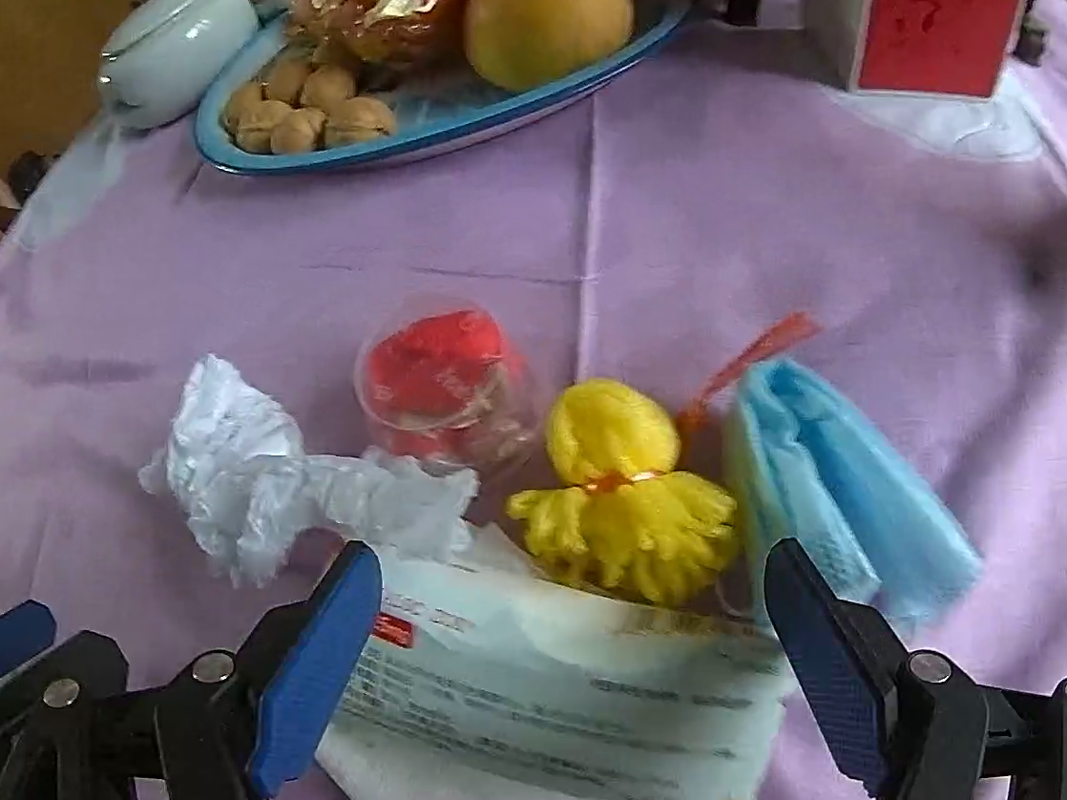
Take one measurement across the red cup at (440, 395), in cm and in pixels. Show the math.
Actual span ≈ 4.3 cm
Endpoints: (365, 412), (526, 377)
Span in pixels = √((526 - 365)² + (412 - 377)²) = 165 px
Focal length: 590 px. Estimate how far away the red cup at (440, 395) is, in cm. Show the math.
Distance = focal length × actual span / span in pixels = 590 × 4.3 / 165 = 15.4 cm
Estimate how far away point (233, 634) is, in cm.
14.8
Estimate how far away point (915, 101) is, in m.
0.23
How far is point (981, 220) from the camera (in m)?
0.19
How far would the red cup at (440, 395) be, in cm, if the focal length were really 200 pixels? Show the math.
Distance = focal length × actual span / span in pixels = 200 × 4.3 / 165 = 5.2 cm
